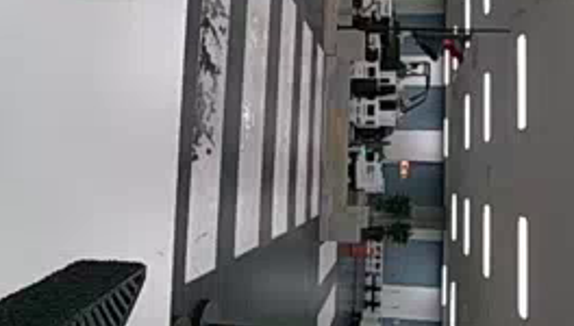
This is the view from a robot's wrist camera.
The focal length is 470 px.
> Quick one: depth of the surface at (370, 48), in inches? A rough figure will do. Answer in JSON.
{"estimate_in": 350}
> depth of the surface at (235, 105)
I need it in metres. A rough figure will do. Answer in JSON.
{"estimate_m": 3.09}
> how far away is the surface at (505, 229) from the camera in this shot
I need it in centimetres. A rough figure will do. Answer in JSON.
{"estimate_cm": 685}
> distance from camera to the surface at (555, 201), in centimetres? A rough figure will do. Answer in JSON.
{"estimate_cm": 476}
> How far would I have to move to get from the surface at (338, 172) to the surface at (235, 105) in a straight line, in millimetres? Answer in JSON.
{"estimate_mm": 4276}
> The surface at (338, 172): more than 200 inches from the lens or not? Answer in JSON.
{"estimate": true}
